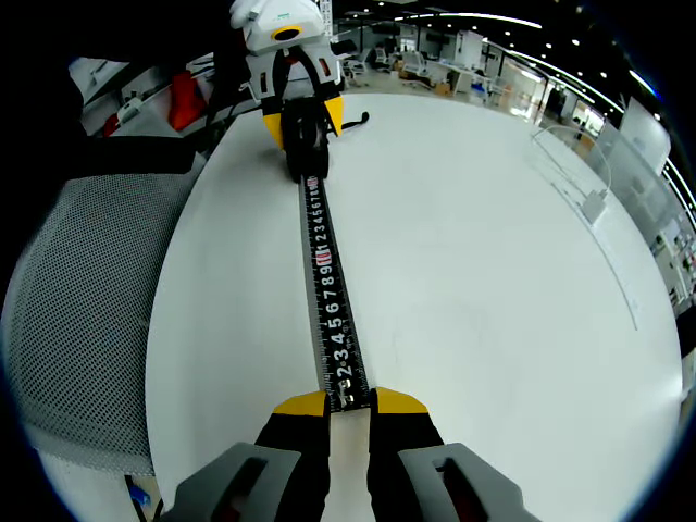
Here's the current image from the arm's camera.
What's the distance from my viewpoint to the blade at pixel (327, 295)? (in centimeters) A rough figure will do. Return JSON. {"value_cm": 16}
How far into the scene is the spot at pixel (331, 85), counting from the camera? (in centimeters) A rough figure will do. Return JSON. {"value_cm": 19}
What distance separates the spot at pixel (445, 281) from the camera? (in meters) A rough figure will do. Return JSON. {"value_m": 0.17}
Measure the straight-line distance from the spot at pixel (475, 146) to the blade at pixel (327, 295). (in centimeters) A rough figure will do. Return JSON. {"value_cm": 34}
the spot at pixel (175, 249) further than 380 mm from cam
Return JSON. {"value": false}
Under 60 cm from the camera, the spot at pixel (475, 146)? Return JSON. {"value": true}
